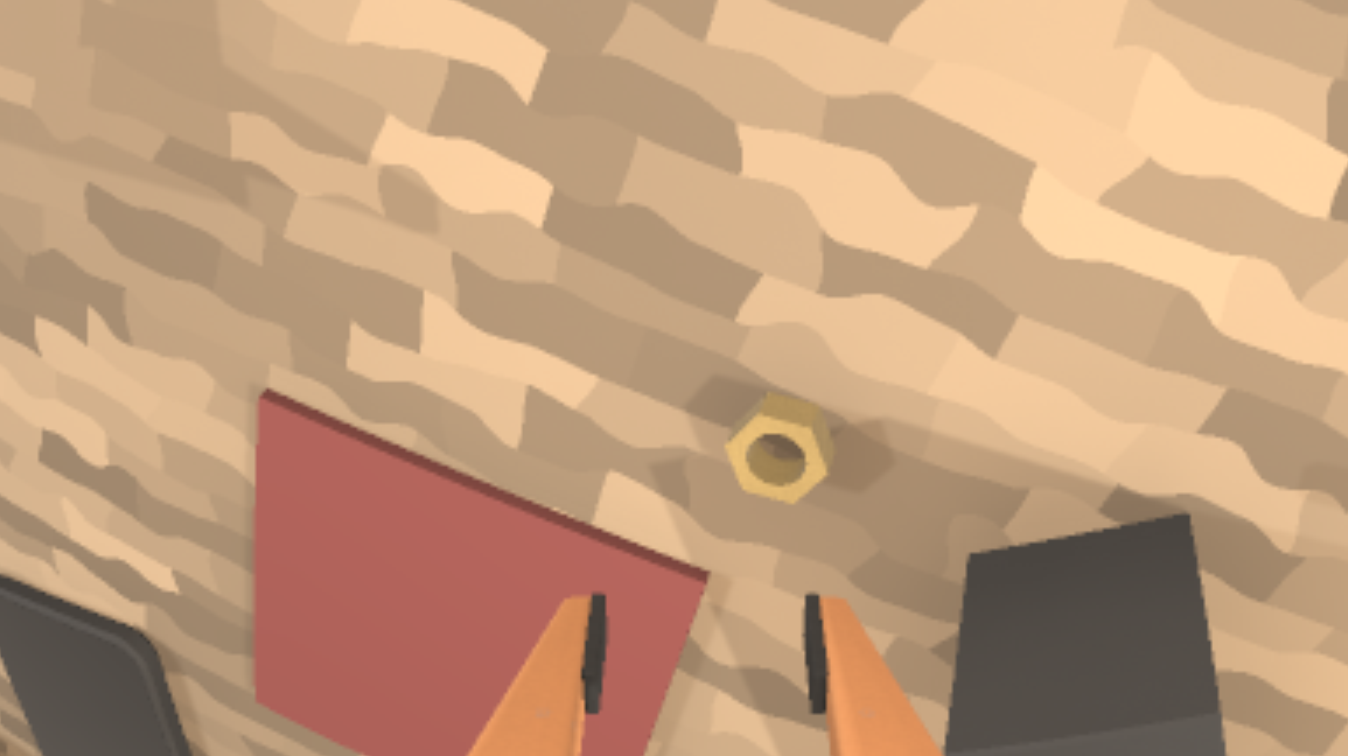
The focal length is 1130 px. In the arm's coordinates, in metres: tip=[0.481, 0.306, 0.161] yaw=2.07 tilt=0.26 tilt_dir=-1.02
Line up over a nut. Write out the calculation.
Nut: at (779, 470)
Where the gripper would land: (810, 356)
Offset right in the image ~ -0.004 m
Offset up in the image ~ -0.022 m
Image right, in the arm's axes = (cos(yaw), sin(yaw)) = (cos(2.07), sin(2.07)) = (-0.479, 0.878)
Image up, in the arm's axes = (-sin(yaw), cos(yaw)) = (-0.878, -0.479)
Move = offset right * image right + offset up * image up = -0.004 * (-0.479, 0.878) + (-0.022) * (-0.878, -0.479) = (0.021, 0.007) m
Target = tip + move = (0.481, 0.306) + (0.021, 0.007) = (0.502, 0.313) m
Length of the move = sqrt(0.021**2 + 0.007**2) = 0.022 m
Lined up before moving (within 0.02 m)? 0.022 >= 0.02, so no
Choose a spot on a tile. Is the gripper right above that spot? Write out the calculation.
Tile: at (442, 607)
Where the gripper would land: (810, 356)
Offset right in the image ~ -0.077 m
Offset up in the image ~ -0.070 m
Image right, in the arm's axes = (cos(yaw), sin(yaw)) = (cos(2.07), sin(2.07)) = (-0.479, 0.878)
Image up, in the arm's axes = (-sin(yaw), cos(yaw)) = (-0.878, -0.479)
Move = offset right * image right + offset up * image up = -0.077 * (-0.479, 0.878) + (-0.070) * (-0.878, -0.479) = (0.098, -0.034) m
Target = tip + move = (0.481, 0.306) + (0.098, -0.034) = (0.579, 0.272) m
Length of the move = sqrt(0.098**2 + (-0.034)**2) = 0.104 m
Lined up (within 0.02 m)? 0.104 >= 0.02, so no
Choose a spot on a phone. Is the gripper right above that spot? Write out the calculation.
Phone: at (117, 754)
Where the gripper would land: (810, 356)
Offset right in the image ~ -0.208 m
Offset up in the image ~ -0.164 m
Image right, in the arm's axes = (cos(yaw), sin(yaw)) = (cos(2.07), sin(2.07)) = (-0.479, 0.878)
Image up, in the arm's axes = (-sin(yaw), cos(yaw)) = (-0.878, -0.479)
Move = offset right * image right + offset up * image up = -0.208 * (-0.479, 0.878) + (-0.164) * (-0.878, -0.479) = (0.244, -0.104) m
Target = tip + move = (0.481, 0.306) + (0.244, -0.104) = (0.725, 0.202) m
Length of the move = sqrt(0.244**2 + (-0.104)**2) = 0.265 m
Lined up (within 0.02 m)? 0.265 >= 0.02, so no
